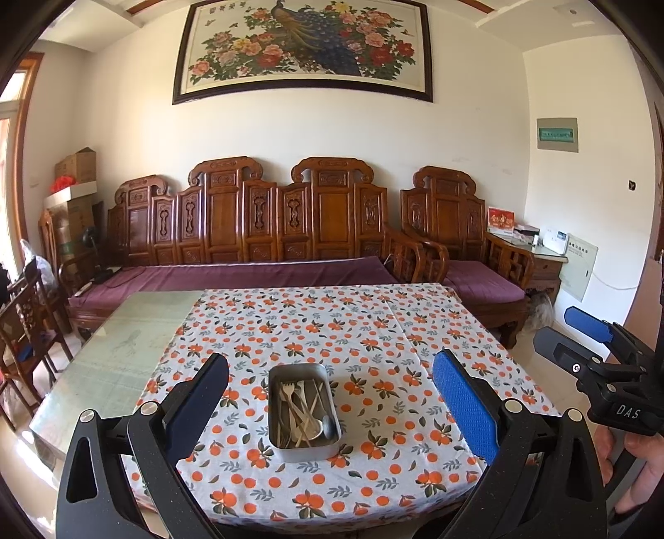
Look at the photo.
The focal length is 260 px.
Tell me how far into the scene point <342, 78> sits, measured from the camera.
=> Roughly 4.2 feet.
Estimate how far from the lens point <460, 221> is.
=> Roughly 5.4 feet.
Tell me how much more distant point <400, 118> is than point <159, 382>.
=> Roughly 3.1 feet.
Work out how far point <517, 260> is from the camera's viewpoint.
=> Roughly 4.3 feet.
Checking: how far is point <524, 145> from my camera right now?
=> Roughly 4.9 feet.
